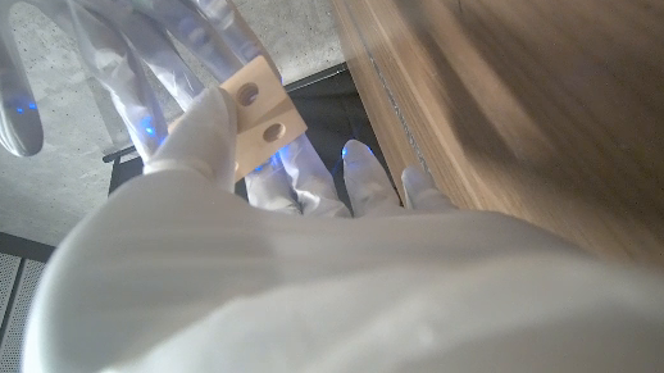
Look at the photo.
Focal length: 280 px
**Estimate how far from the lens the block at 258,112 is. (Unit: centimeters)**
Estimated at 13.4 cm.

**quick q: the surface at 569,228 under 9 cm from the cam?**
no

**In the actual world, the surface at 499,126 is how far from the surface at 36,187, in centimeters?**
My estimate is 138.1 cm.

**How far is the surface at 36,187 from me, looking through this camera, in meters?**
Somewhere near 0.956 m.

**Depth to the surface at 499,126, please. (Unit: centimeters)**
15.9 cm or so.

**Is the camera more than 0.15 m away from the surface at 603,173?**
no

